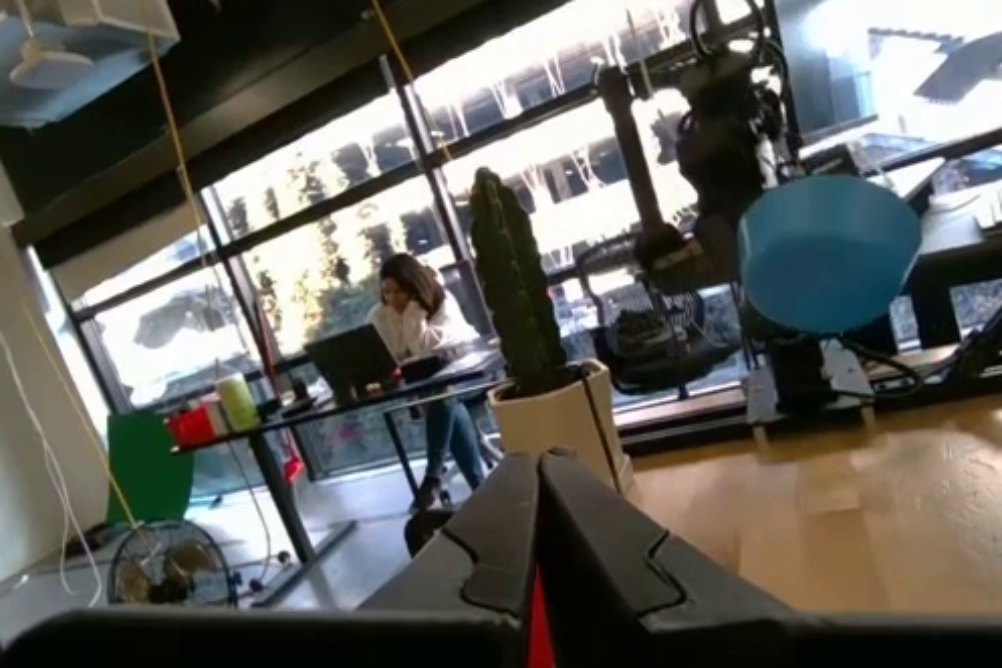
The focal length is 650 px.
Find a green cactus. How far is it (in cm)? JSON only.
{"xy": [509, 269], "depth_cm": 67.1}
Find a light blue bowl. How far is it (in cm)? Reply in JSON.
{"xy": [827, 227], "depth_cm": 47.2}
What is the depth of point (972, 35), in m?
2.64
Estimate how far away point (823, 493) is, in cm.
57.6
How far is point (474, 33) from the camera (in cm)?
314.5
